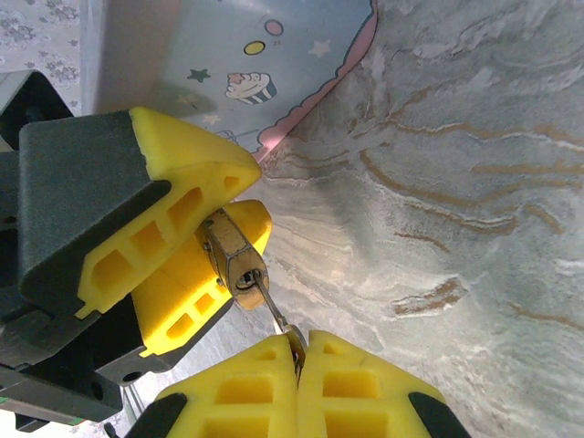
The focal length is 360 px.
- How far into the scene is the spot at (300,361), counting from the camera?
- 7.7 cm
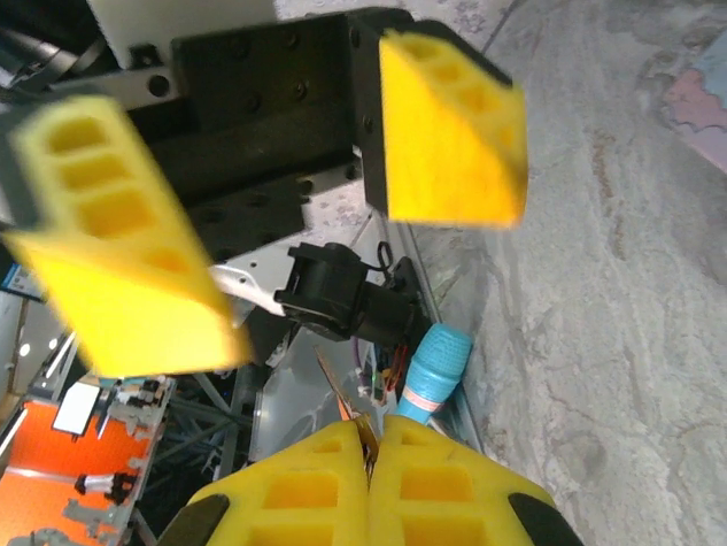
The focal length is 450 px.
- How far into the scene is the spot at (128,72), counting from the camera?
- 12.2 cm
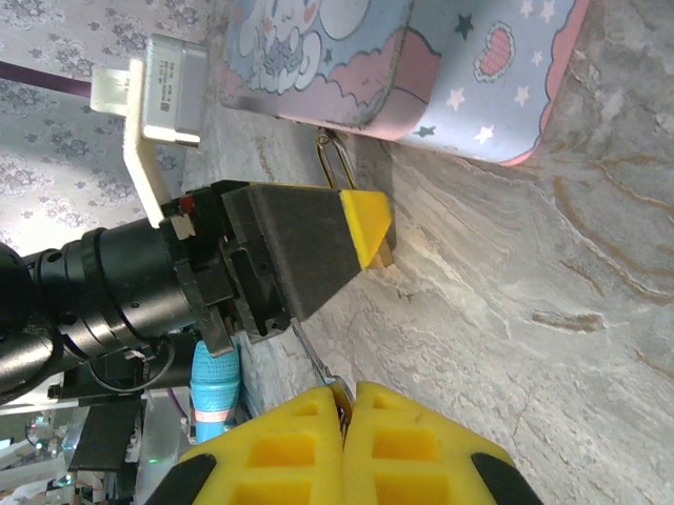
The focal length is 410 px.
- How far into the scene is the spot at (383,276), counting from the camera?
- 22.2 cm
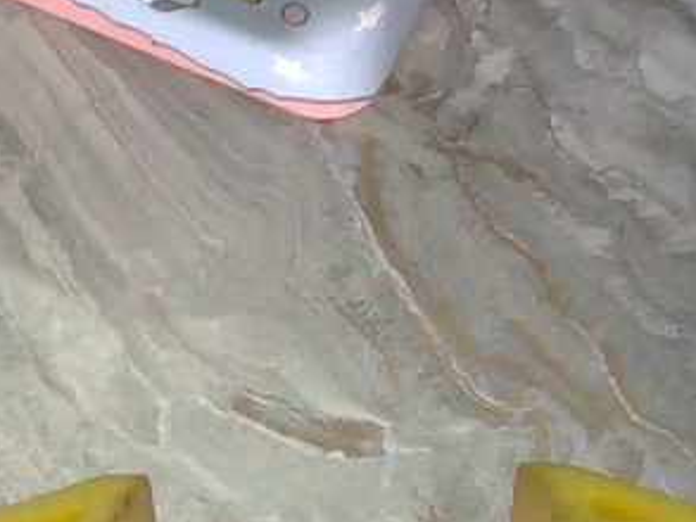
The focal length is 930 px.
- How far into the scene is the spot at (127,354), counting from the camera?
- 15.1 cm
